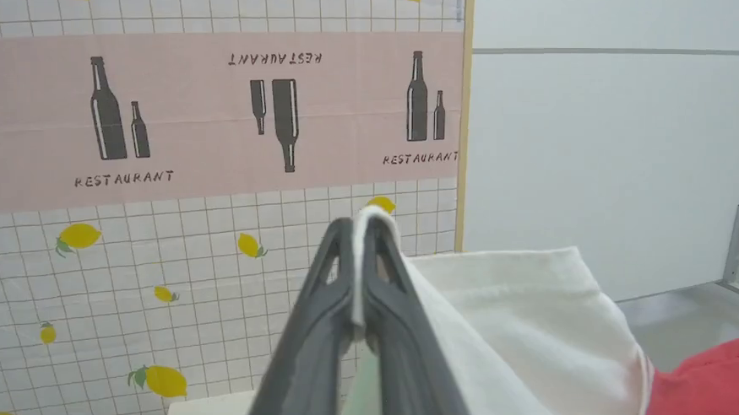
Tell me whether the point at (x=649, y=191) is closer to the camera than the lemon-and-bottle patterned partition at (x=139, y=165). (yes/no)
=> No.
